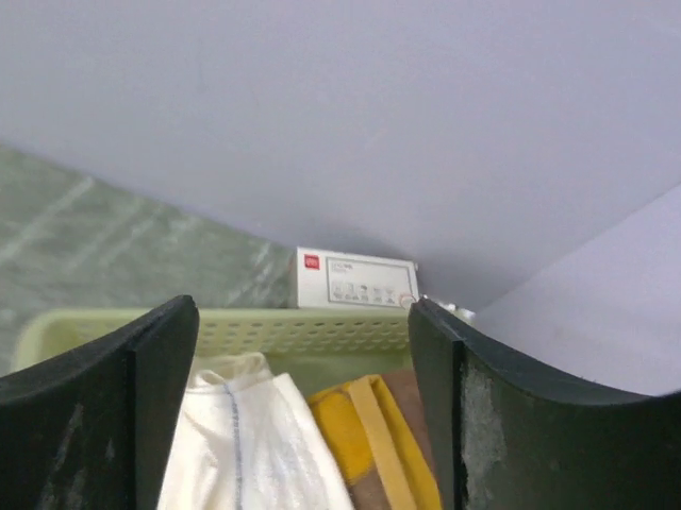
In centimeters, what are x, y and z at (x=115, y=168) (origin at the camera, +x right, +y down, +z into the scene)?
(-19.1, -7.4, 38.2)

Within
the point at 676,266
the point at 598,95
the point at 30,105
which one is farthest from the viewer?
the point at 30,105

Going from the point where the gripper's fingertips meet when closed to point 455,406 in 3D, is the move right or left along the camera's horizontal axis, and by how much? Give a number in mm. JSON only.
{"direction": "right", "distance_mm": 37}

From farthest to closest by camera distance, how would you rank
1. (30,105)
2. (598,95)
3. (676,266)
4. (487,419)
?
(30,105) > (676,266) > (598,95) > (487,419)

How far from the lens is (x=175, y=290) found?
0.368 metres

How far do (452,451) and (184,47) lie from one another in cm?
27.2

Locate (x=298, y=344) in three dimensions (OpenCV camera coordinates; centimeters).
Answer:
(-3.2, 6.8, 35.1)

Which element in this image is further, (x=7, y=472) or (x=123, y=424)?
(x=123, y=424)

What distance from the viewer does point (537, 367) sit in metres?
0.087

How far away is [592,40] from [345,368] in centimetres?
28.0

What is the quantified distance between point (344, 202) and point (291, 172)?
0.163ft

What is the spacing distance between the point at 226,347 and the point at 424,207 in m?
0.182

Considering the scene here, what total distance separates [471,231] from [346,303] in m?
0.117

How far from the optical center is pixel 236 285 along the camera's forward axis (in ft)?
1.276

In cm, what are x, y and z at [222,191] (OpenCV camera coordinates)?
(-10.0, -5.4, 38.8)

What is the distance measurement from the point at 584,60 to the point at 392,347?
0.247 metres

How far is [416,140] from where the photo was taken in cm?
31.0

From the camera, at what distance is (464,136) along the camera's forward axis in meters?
0.300

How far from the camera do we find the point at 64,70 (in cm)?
30.6

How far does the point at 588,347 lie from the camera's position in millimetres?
325

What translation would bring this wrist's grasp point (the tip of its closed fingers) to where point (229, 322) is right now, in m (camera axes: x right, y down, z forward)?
(-0.058, 0.025, 0.142)

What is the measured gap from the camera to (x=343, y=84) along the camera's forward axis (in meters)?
0.282

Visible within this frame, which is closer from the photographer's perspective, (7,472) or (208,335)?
(7,472)

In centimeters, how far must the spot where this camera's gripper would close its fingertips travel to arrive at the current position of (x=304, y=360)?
23.6

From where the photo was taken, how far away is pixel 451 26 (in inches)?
9.55

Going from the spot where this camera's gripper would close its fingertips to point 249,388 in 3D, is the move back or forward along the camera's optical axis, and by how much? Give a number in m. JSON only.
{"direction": "forward", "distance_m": 0.130}
